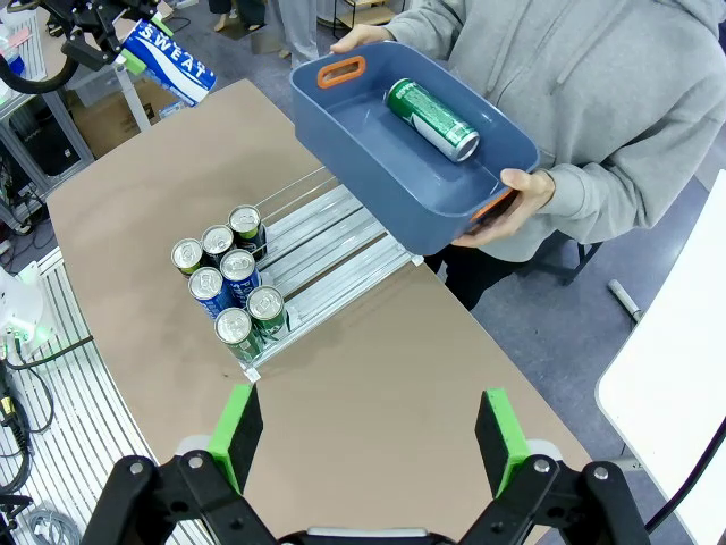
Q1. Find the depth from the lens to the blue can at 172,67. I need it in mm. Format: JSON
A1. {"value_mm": 392}

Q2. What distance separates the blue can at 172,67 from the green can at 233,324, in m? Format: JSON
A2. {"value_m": 0.343}

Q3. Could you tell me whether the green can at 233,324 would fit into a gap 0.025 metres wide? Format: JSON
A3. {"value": false}

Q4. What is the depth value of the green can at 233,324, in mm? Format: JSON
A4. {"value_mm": 540}

